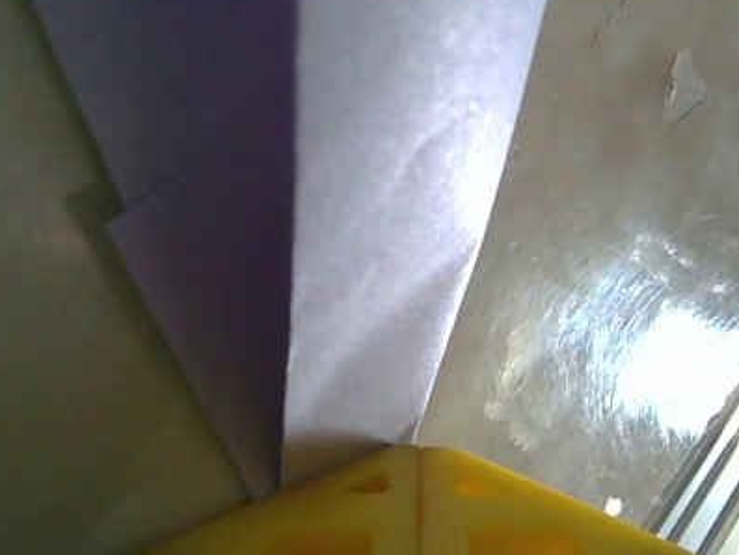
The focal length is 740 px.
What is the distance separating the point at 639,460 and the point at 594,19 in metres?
0.10

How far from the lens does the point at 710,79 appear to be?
5.13 inches

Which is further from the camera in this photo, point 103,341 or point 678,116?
point 678,116

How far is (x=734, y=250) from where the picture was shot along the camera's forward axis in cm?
16.6

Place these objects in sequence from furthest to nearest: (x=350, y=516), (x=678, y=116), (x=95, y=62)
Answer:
(x=678, y=116)
(x=350, y=516)
(x=95, y=62)

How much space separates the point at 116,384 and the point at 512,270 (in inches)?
2.25

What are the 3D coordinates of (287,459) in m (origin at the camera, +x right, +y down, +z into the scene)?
(-0.008, 0.019, 0.078)

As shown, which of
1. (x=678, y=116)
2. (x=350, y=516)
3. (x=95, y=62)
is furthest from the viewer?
(x=678, y=116)

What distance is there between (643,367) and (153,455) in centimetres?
10.8

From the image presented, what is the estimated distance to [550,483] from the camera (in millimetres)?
131

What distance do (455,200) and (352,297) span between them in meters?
0.01

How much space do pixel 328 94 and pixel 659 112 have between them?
0.267ft

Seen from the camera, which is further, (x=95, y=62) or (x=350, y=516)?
(x=350, y=516)

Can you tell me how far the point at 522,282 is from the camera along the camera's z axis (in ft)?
0.34

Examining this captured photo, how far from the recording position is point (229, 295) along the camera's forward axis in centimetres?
6.4

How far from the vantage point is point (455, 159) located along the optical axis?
0.07 metres

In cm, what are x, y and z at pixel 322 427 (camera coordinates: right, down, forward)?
(-0.5, 1.6, 7.9)

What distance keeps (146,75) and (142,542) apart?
0.04 metres

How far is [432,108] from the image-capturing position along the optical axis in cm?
6.9

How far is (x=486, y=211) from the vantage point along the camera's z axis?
0.269 ft

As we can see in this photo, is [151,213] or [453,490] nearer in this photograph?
[151,213]

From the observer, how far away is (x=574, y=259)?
0.11 m

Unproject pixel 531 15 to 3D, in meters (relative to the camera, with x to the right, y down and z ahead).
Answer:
(0.017, -0.027, 0.073)
